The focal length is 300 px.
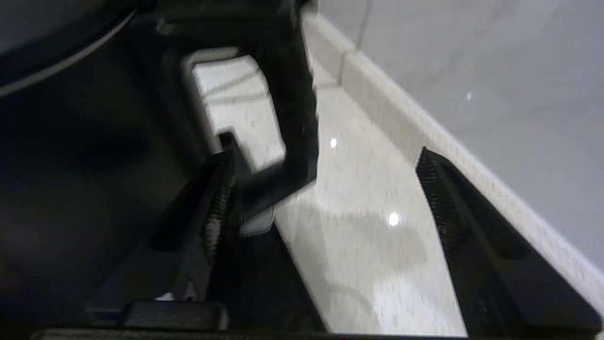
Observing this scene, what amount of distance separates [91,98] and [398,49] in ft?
0.84

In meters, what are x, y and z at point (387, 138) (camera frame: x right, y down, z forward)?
(0.084, -0.034, 0.306)

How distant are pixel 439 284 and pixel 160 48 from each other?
23.0cm

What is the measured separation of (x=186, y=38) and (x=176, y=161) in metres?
0.04

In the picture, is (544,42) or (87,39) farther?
(544,42)

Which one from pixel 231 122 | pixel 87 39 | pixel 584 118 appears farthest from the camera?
pixel 231 122

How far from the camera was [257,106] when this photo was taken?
31.9 centimetres

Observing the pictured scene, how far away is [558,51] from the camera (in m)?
0.17

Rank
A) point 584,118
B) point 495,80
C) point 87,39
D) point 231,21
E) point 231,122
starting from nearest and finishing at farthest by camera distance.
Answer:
point 87,39 < point 231,21 < point 584,118 < point 495,80 < point 231,122

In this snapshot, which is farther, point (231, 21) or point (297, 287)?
point (297, 287)

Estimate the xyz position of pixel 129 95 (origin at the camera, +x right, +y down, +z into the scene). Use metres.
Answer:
(-0.054, -0.024, 0.093)

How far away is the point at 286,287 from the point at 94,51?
0.564 ft

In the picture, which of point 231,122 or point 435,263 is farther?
point 231,122

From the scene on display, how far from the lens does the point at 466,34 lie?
21.8cm

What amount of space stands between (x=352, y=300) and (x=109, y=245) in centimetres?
16.3

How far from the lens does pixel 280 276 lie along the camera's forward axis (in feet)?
0.68

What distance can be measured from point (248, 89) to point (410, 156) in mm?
183

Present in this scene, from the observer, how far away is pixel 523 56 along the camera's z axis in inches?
7.52

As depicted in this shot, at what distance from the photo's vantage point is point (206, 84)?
0.33 metres

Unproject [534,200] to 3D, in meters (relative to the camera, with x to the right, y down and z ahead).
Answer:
(0.162, 0.020, 0.212)

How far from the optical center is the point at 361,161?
29.1 centimetres

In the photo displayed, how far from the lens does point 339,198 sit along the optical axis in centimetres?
26.5

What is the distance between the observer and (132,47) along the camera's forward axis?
0.09 meters
